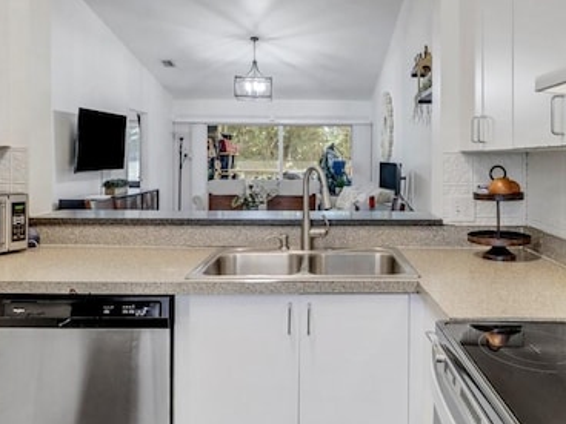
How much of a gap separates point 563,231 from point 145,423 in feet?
5.26

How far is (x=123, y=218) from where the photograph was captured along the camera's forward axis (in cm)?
233

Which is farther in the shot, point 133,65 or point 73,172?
point 133,65

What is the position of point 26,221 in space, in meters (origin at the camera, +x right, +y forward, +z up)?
(-1.05, 2.21, -0.03)

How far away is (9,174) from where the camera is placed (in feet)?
7.71

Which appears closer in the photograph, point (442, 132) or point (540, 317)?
point (540, 317)

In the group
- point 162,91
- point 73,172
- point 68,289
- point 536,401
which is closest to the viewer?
point 536,401

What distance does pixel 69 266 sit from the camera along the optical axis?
192 centimetres

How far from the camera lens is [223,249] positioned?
7.20ft

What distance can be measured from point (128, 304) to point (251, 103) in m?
7.16

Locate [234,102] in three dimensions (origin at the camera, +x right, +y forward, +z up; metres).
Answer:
(-0.80, 8.53, 1.87)

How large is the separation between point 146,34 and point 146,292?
4712 mm

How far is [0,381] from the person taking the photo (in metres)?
1.77

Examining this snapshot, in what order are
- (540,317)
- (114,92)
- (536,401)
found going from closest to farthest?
(536,401), (540,317), (114,92)

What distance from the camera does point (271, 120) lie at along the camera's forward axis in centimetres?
847

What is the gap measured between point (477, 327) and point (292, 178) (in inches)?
252

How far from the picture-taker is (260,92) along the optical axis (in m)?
5.49

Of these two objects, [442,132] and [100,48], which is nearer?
[442,132]

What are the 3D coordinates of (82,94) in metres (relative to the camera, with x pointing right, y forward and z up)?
(-1.81, 4.73, 1.08)

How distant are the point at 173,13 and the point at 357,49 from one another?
2.21 meters

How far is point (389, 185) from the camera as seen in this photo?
517 centimetres

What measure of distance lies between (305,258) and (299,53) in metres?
4.64

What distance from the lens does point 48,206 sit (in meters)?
2.49
